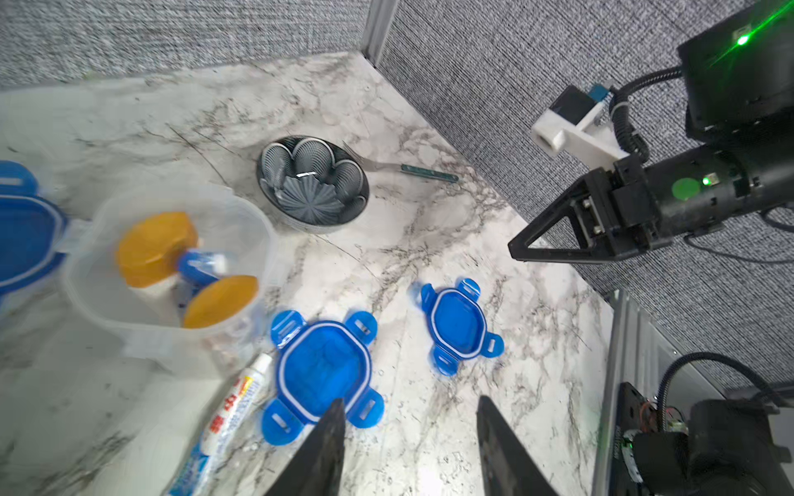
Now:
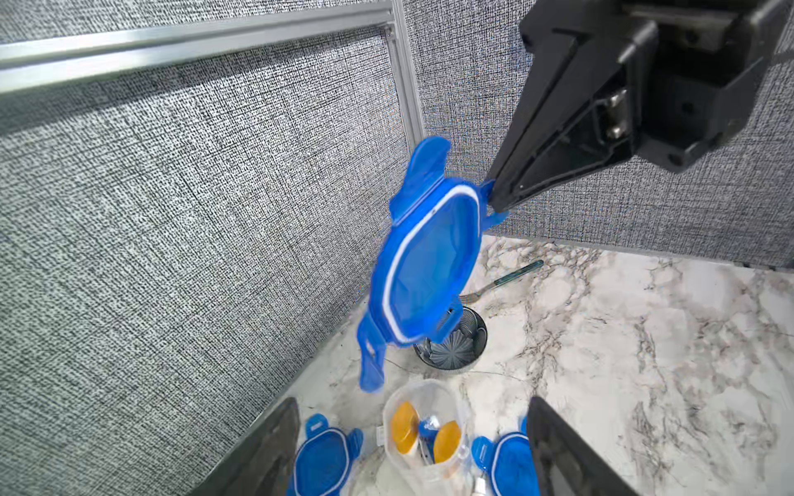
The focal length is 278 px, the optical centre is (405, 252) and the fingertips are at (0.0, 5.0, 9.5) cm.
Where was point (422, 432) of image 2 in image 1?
[185, 269]
